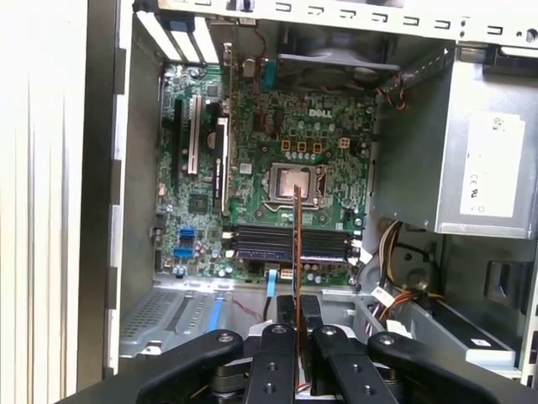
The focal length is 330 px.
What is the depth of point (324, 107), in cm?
38.4
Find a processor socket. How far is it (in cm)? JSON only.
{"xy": [284, 176], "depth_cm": 38.4}
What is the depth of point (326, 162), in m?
0.390
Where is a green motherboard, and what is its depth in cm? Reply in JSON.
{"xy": [305, 139], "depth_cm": 38.6}
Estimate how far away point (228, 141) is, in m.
0.315
